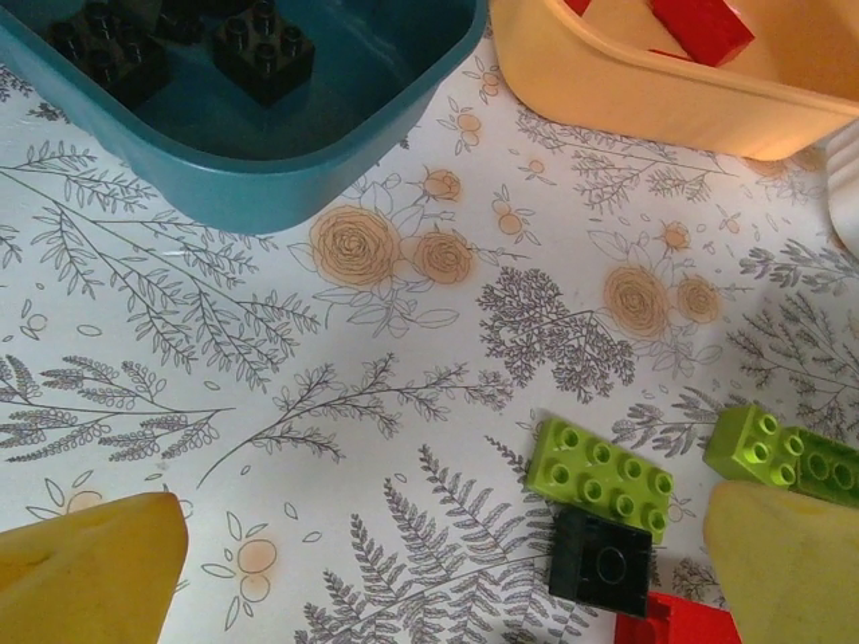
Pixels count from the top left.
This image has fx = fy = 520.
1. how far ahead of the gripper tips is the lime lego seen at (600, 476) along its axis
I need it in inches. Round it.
Looks like 4 inches.
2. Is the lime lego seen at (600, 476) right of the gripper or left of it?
Right!
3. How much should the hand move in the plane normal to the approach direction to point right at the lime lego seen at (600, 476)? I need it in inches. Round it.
It's 3 inches right and 3 inches down.
